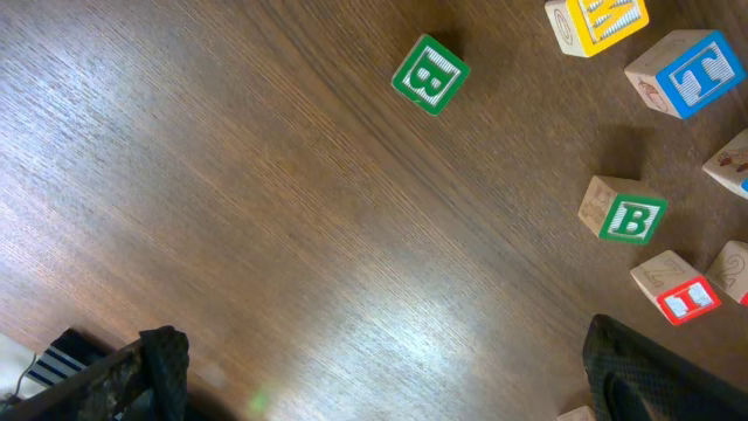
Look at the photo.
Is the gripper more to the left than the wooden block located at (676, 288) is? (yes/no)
yes
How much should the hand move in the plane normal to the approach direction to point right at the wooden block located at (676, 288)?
right: 19.0 cm / down: 7.5 cm
